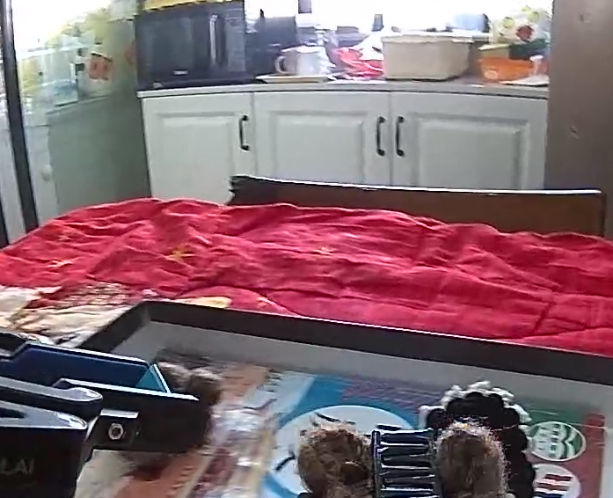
**How far is the point at <308, 332> from where the picture was taken?**
36 cm.

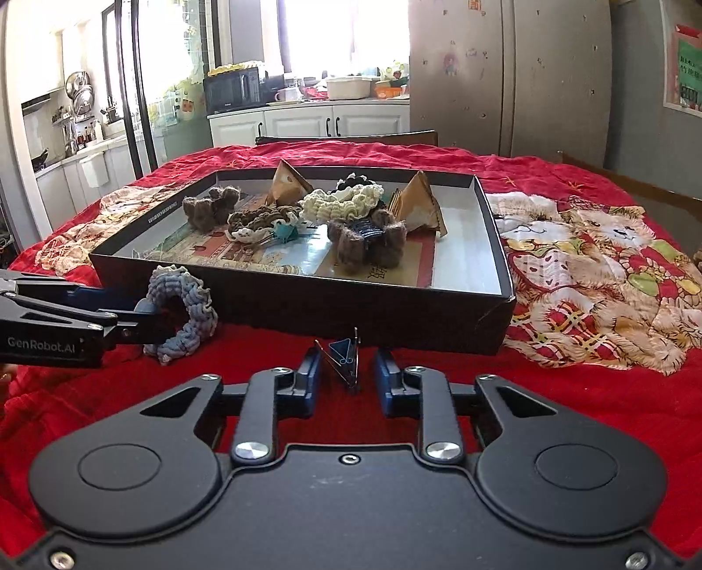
**How far is the point at <120, 86> from where the picture was taken?**
126 cm.

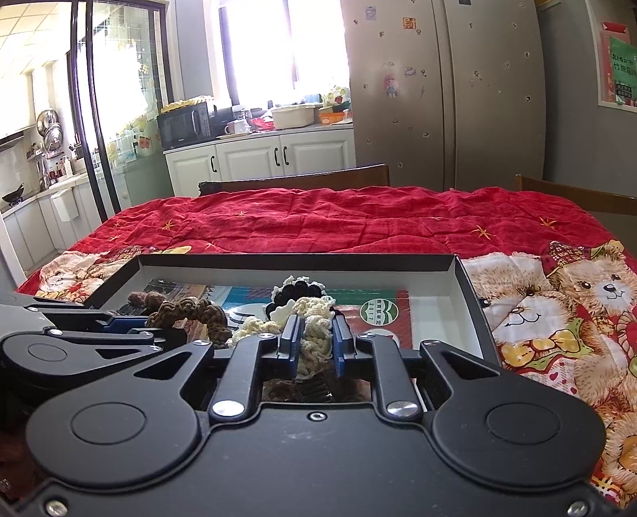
**How far is the point at <207, 145> from where the picture was taken?**
175 cm.

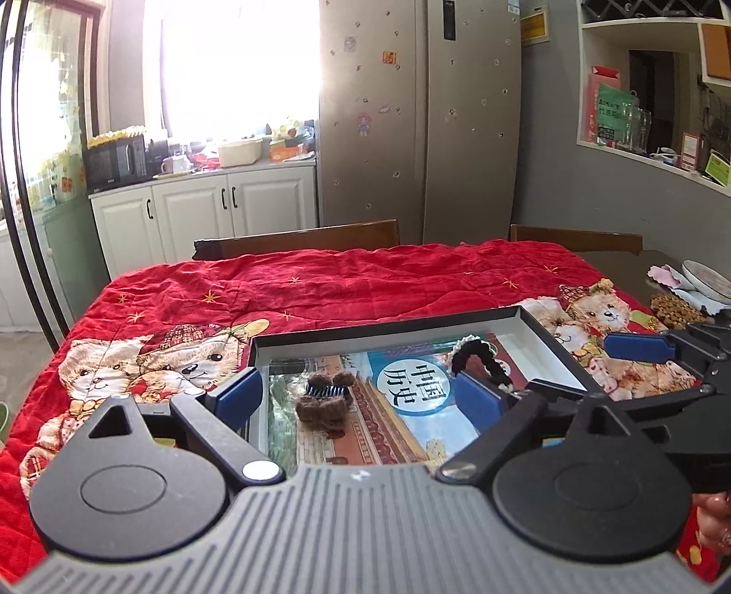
**How far is the point at <162, 272> from where the picture was taken?**
54 cm.

